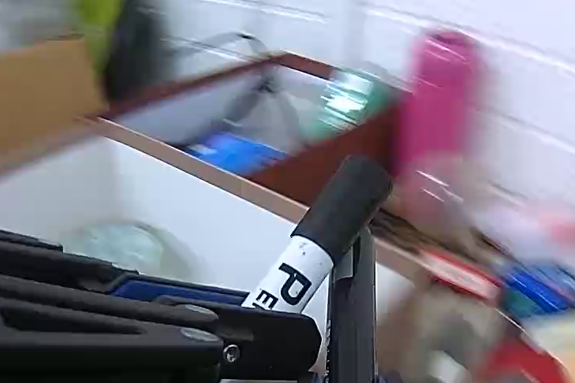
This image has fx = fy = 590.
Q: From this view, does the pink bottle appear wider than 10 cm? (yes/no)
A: no
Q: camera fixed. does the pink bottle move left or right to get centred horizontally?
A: left
